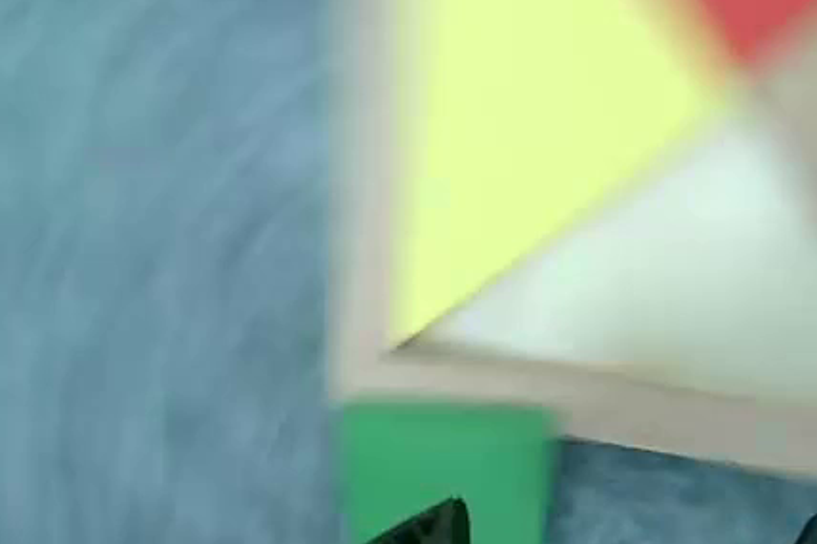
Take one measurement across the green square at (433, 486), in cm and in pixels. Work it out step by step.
Physical size ≈ 3.8 cm
Endpoints: (339, 482), (551, 493)
Size in pixels = √((551 - 339)² + (493 - 482)²) = 212 px
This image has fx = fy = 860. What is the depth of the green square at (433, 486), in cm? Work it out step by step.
Distance from the camera = focal length × physical size / size in pixels = 860 × 3.8 / 212 = 15.4 cm
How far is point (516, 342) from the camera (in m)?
0.16
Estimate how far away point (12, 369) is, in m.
0.15
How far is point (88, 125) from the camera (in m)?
0.14
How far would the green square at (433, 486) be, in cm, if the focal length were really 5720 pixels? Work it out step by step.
Distance from the camera = focal length × physical size / size in pixels = 5720 × 3.8 / 212 = 102.5 cm
